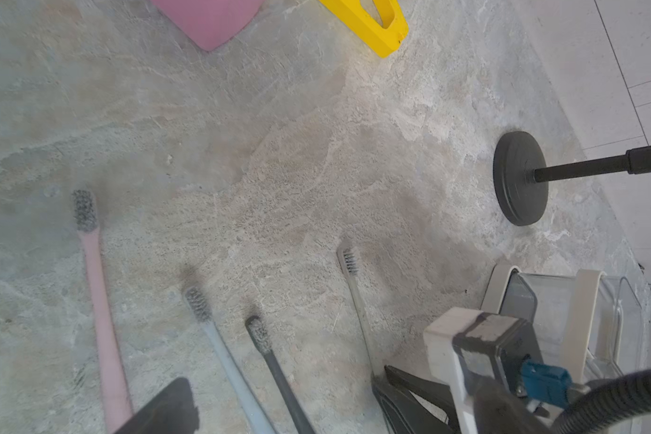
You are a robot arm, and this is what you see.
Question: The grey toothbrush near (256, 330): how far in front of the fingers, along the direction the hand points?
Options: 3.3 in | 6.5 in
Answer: 3.3 in

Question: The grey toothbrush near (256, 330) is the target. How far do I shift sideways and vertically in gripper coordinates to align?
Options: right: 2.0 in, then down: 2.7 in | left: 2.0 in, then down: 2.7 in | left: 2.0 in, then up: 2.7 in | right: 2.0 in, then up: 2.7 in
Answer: left: 2.0 in, then down: 2.7 in

